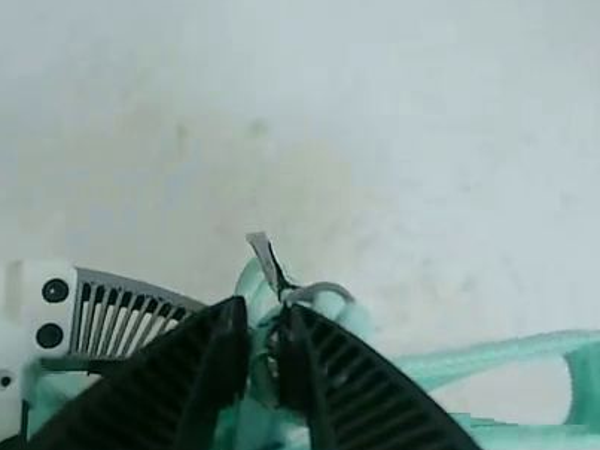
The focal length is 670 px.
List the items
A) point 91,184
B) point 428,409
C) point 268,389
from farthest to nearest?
point 91,184, point 268,389, point 428,409

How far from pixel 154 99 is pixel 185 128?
0.079ft

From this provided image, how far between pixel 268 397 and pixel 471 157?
0.28 metres

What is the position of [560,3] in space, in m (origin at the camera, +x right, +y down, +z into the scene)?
(0.159, -0.136, 0.419)

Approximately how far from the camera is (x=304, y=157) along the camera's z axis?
0.37m

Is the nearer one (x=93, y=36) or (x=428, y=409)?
(x=428, y=409)

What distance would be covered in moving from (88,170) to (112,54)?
68 millimetres

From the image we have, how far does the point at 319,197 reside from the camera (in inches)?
14.45

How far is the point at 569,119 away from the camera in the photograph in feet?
1.31

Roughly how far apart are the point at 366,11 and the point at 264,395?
0.31 m

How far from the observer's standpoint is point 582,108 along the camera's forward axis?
0.40m

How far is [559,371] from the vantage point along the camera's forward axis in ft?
1.19

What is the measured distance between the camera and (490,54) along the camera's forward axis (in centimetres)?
40.5

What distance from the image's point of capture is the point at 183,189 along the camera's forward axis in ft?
1.17

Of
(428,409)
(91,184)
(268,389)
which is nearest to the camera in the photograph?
(428,409)

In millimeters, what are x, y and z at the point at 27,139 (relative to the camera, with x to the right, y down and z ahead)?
(-145, -45, 352)

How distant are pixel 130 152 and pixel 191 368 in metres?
0.27

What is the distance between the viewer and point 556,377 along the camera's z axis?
1.183 ft

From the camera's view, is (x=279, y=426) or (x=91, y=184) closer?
(x=279, y=426)

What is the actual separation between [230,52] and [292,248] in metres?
0.12

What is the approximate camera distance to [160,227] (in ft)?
1.15

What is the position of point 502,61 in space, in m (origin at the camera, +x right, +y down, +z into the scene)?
(0.120, -0.097, 0.405)

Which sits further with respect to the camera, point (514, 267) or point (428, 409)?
point (514, 267)
